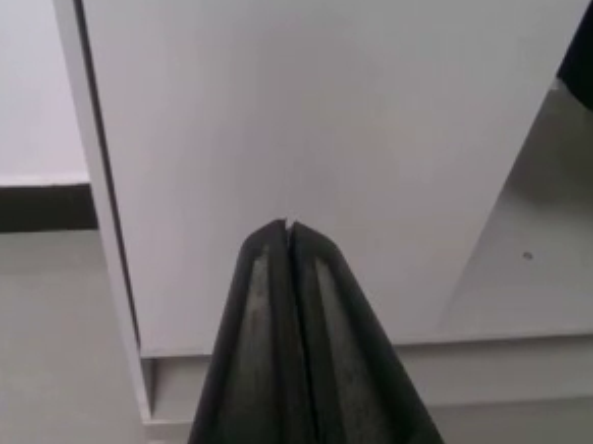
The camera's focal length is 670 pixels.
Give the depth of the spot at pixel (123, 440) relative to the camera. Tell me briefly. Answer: From the lens, the spot at pixel (123, 440) is about 0.511 m away.
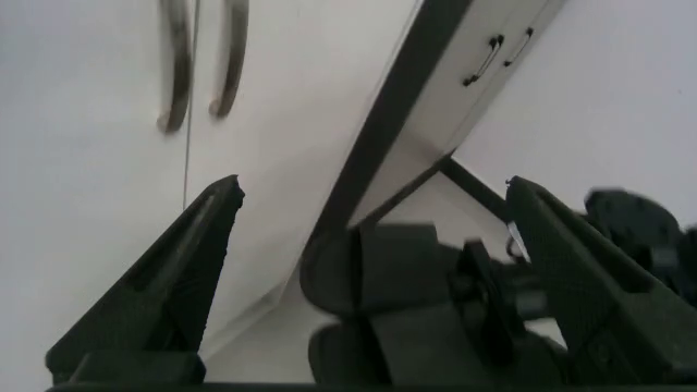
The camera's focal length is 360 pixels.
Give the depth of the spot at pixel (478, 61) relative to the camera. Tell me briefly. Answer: From the lens, the spot at pixel (478, 61) is about 0.696 m away.
